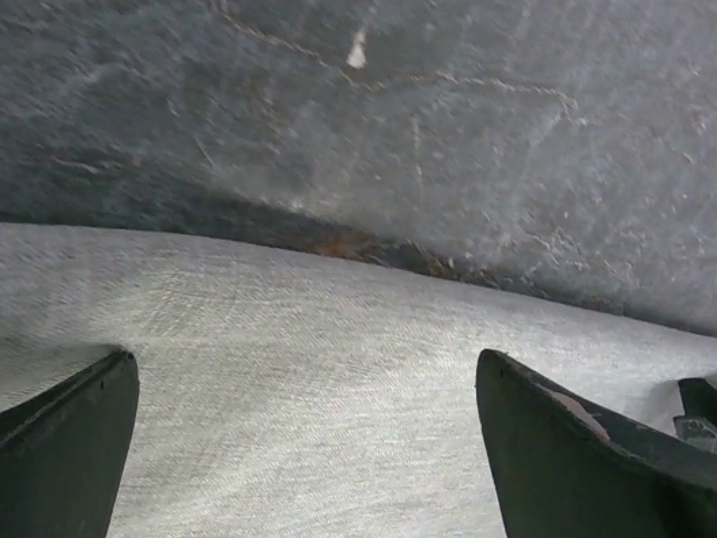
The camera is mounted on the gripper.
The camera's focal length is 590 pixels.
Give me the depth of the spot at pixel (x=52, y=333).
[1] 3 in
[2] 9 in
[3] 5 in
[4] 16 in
[3]
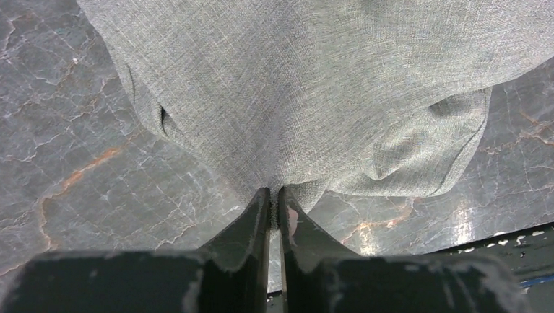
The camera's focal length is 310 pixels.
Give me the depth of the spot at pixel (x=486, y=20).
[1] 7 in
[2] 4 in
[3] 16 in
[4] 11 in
[1]
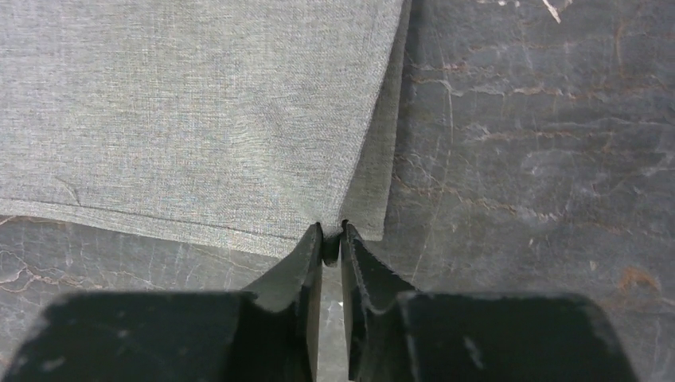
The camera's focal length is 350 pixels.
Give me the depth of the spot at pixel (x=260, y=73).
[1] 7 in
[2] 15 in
[1]
